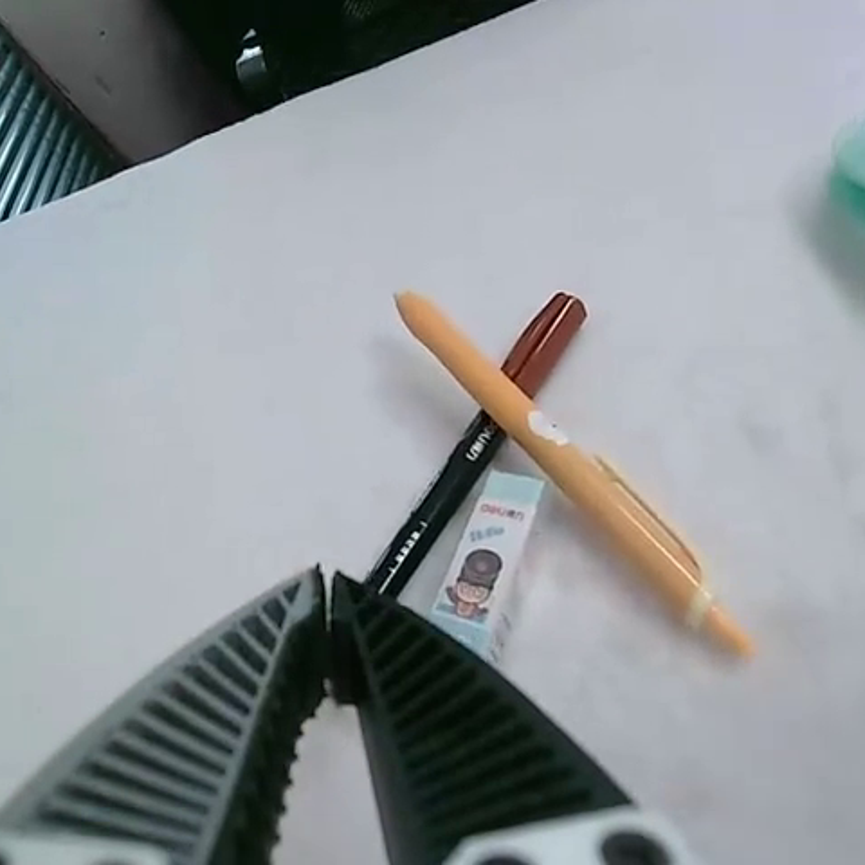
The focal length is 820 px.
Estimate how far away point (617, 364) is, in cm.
21.0
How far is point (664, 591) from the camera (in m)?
0.168
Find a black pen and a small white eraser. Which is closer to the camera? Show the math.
Black pen: pixel (546, 334), depth ≈ 20.7 cm
Small white eraser: pixel (480, 595), depth ≈ 17.6 cm
Compare the depths: 17.6 < 20.7
Closer to the camera: small white eraser
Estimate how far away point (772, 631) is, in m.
0.165
